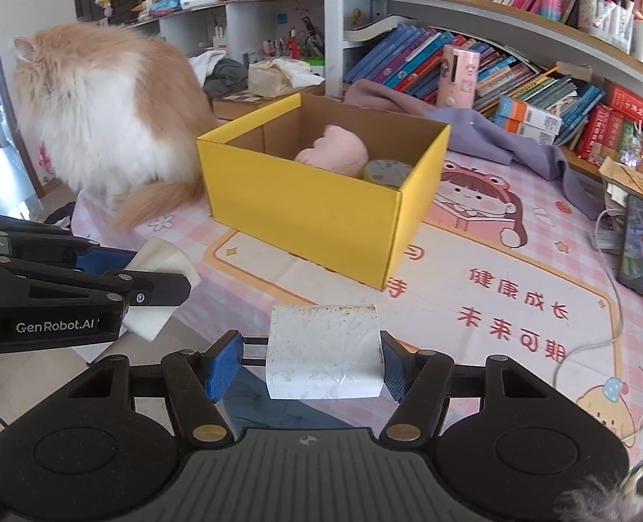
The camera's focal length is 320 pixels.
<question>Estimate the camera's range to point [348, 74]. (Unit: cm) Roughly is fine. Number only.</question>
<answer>78</answer>
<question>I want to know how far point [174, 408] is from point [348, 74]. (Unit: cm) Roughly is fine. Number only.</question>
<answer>90</answer>
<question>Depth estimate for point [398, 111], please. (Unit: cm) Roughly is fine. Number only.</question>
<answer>62</answer>
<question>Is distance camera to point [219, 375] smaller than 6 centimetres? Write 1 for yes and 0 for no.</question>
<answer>0</answer>
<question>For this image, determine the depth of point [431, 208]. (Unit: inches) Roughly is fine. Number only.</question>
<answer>17</answer>
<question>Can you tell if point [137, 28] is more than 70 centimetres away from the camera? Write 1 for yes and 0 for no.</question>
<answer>1</answer>
